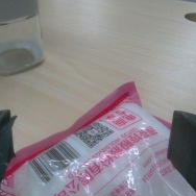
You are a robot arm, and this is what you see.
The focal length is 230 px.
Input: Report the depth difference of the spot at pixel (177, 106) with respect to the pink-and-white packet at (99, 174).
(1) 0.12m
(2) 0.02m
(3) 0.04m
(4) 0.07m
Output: 1
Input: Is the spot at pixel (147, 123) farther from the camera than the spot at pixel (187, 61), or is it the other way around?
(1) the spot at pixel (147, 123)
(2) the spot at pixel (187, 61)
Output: 2
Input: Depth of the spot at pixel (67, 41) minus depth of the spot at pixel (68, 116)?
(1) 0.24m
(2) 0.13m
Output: 2
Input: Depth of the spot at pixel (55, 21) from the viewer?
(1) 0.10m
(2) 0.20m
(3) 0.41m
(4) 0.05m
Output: 3
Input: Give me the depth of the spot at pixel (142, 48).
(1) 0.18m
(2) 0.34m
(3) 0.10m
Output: 2
